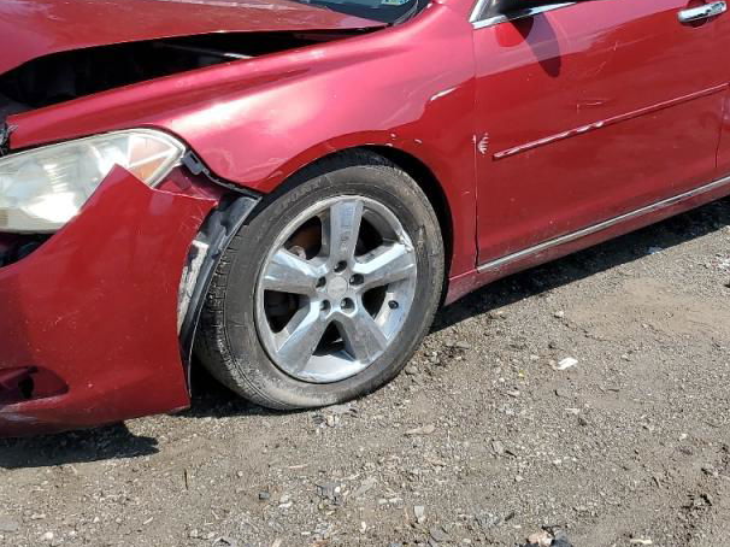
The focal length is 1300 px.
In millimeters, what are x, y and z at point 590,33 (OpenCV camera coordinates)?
(723, -769, 4115)

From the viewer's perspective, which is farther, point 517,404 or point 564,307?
point 564,307

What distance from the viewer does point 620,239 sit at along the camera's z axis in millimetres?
5318

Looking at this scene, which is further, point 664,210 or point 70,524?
point 664,210

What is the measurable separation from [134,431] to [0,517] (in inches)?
20.3

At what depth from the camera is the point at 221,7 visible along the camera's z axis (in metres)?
3.69

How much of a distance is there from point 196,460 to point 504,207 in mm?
1235

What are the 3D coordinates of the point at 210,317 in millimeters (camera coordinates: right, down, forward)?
(-404, 113, 3407)

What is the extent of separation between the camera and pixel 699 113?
14.9ft

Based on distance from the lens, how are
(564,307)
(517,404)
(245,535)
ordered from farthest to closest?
(564,307), (517,404), (245,535)

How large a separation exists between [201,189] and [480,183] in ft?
3.24

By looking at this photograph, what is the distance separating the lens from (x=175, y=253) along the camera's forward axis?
3.26m

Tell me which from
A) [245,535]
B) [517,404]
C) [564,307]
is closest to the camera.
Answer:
[245,535]

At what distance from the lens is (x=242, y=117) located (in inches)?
131

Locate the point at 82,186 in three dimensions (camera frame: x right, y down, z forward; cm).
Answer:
(-69, -21, 317)

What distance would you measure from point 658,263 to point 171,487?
7.92 ft

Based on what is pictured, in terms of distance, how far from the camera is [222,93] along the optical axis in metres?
3.36

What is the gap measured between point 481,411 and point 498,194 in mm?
661

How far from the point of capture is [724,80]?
4.60 m

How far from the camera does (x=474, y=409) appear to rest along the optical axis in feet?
12.6

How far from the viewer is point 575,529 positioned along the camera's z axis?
3.26 metres

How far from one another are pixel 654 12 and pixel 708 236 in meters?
1.35

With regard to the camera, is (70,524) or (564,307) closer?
(70,524)
